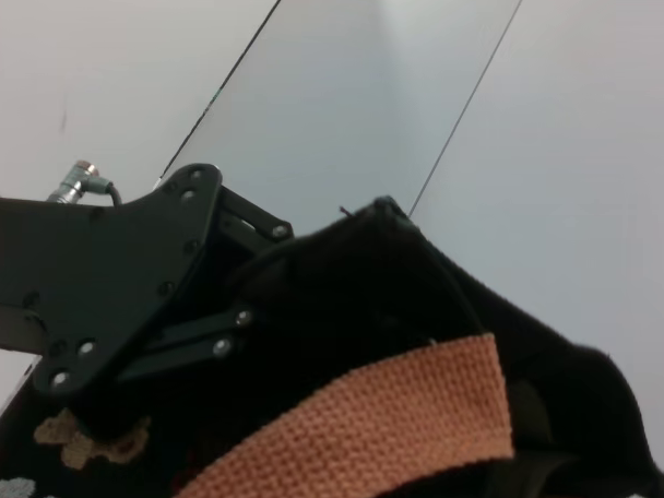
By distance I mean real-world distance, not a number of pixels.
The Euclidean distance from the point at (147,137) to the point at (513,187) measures forty-nine centimetres.
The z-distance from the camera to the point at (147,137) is ninety-one centimetres.
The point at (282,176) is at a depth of eighty-five centimetres.
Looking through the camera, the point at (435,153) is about seventy-eight centimetres away.
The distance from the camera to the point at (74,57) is eighty centimetres.
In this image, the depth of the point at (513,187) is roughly seventy-one centimetres.
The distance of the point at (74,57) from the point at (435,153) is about forty-four centimetres.
